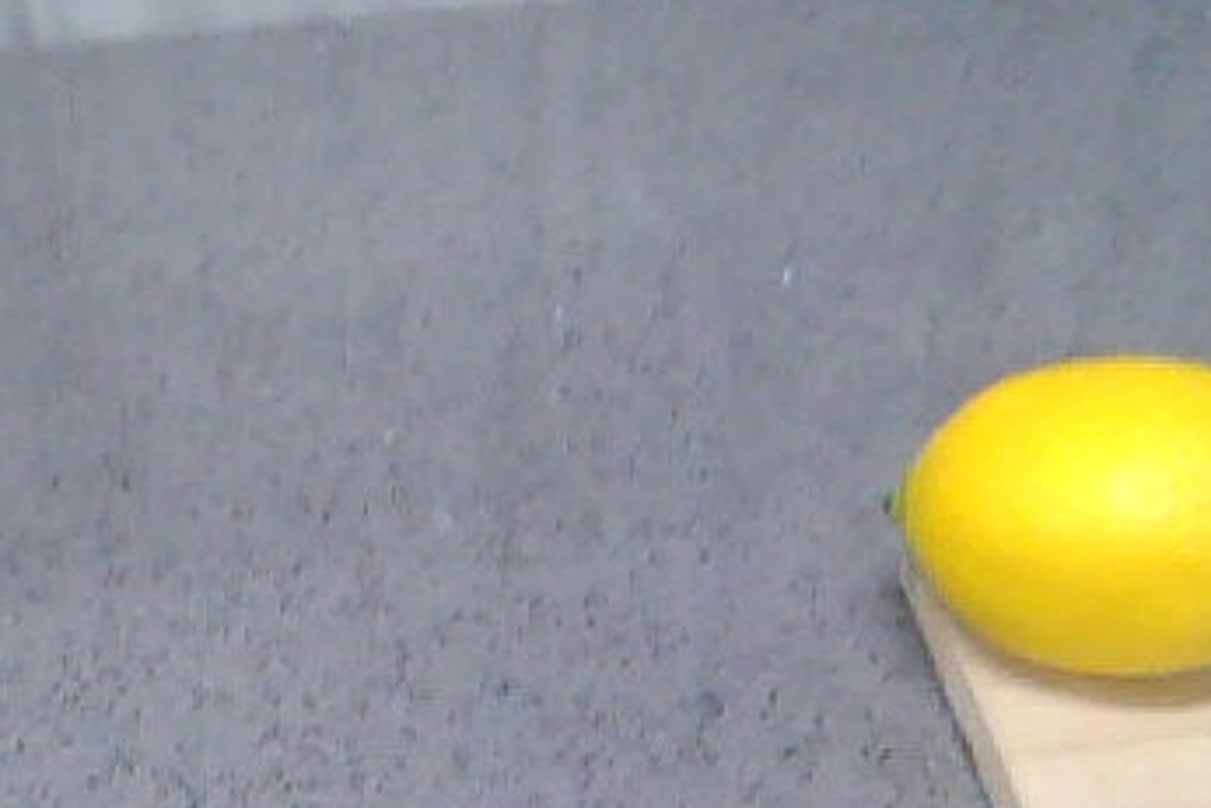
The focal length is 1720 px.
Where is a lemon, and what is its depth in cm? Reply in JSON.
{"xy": [1111, 512], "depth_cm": 34.3}
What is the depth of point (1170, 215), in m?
0.547
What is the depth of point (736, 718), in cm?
40.4
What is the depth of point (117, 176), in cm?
59.5
